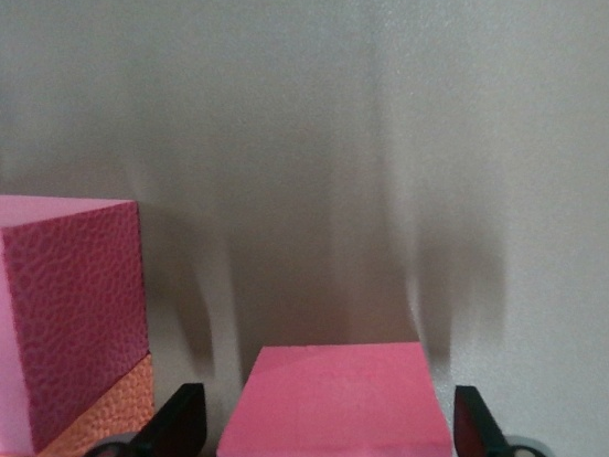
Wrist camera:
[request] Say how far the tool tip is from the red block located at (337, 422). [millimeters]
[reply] The gap between the jaw tips and the red block located at (337, 422) is about 50 mm.
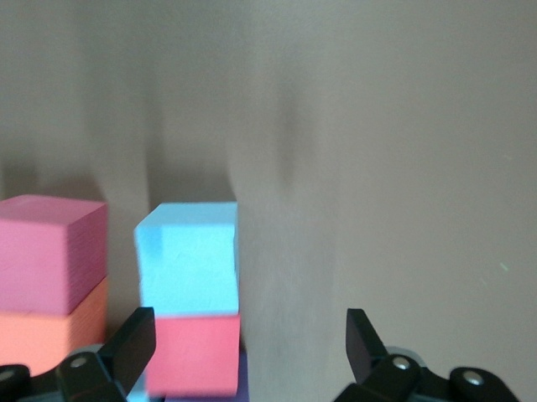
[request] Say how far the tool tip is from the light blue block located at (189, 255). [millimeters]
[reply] The gap between the jaw tips and the light blue block located at (189, 255) is about 55 mm.
